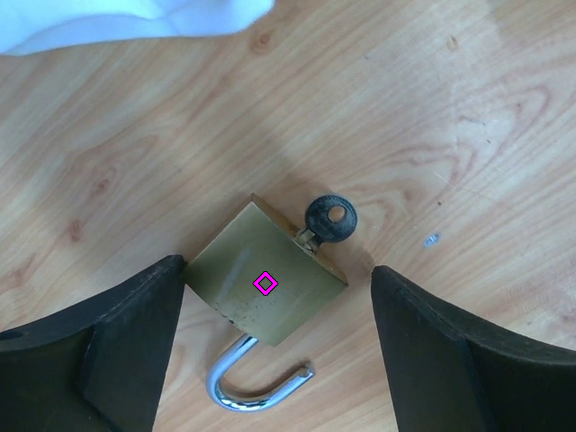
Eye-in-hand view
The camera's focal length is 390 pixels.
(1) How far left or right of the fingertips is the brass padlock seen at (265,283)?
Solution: Left: 0.4 centimetres.
